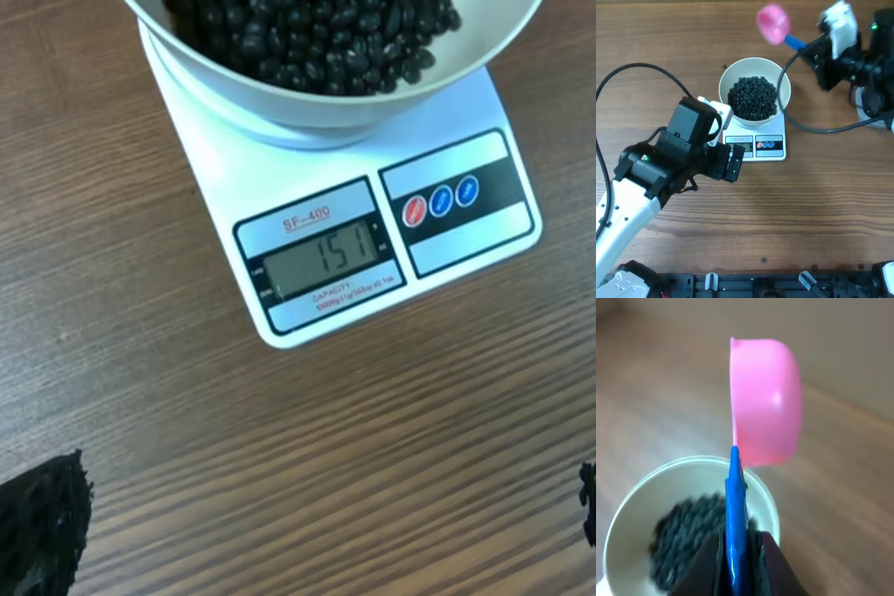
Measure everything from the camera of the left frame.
Query: How far forward along the gripper's pointing direction does the scale at column 367, row 231 sit relative to the gripper's fingertips? No need to be exact.
Result: The forward distance from the fingertips along the approach axis to the scale at column 367, row 231 is 7 inches.
